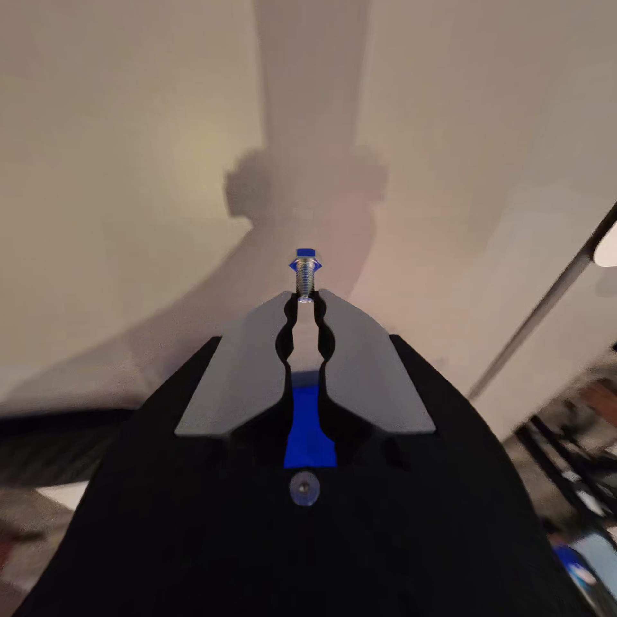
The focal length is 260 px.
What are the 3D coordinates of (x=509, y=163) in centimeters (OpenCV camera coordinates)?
(12.9, -9.3, 16.7)

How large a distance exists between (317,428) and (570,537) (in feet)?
2.85

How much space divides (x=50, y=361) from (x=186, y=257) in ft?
0.50

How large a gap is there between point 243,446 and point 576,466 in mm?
2028

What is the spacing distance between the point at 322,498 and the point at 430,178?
182 mm

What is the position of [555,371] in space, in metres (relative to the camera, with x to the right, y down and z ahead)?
(0.348, 0.088, 0.364)

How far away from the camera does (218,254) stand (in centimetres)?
17.3

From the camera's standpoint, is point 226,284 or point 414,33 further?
point 226,284

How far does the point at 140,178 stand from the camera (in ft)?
0.46

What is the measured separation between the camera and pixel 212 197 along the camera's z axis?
0.15m

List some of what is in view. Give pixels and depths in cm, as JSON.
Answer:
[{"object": "silver hex bolt", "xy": [305, 275], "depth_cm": 13.2}, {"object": "grey table", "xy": [133, 167], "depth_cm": 13.5}]

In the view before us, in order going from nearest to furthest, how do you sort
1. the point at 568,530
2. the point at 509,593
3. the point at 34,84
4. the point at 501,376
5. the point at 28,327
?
1. the point at 509,593
2. the point at 34,84
3. the point at 28,327
4. the point at 501,376
5. the point at 568,530

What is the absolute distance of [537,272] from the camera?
0.23 meters

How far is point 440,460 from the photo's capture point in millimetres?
58

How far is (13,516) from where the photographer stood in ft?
6.34

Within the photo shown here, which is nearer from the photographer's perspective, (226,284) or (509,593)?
(509,593)

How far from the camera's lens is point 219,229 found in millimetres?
163

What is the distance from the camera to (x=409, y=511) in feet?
0.15
